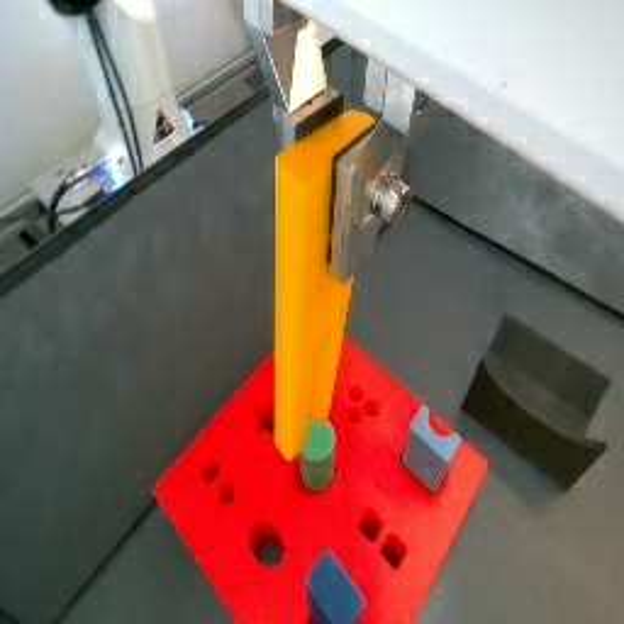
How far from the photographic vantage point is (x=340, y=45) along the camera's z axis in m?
0.574

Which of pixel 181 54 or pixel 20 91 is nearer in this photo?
pixel 20 91

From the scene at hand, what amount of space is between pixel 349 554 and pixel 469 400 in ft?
0.654

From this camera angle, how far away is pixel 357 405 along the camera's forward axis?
400mm

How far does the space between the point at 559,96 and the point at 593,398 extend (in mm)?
471

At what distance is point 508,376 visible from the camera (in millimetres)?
460

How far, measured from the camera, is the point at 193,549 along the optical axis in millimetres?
337

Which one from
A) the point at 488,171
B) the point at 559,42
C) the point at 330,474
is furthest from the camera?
the point at 488,171

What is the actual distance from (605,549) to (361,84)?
0.533m

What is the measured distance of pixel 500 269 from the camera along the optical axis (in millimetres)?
558

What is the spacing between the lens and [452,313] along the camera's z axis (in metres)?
0.521

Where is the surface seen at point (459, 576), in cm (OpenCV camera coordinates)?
(14.8, 18.8, 36.2)

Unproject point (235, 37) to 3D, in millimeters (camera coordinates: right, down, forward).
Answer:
(-194, -578, 1054)

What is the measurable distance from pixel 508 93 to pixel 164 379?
405mm

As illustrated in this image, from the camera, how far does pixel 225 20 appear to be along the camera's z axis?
1.021 metres

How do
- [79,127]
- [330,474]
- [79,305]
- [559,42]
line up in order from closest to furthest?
[559,42]
[330,474]
[79,305]
[79,127]

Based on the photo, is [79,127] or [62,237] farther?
[79,127]

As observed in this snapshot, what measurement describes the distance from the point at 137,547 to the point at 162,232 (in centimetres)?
24.8

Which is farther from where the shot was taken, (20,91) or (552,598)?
(20,91)

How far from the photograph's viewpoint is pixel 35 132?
839 millimetres

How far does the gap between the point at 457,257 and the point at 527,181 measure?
128 millimetres

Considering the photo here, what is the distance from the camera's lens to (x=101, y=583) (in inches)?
14.60

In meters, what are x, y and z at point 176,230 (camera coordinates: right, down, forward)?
(-0.144, -0.071, 0.428)
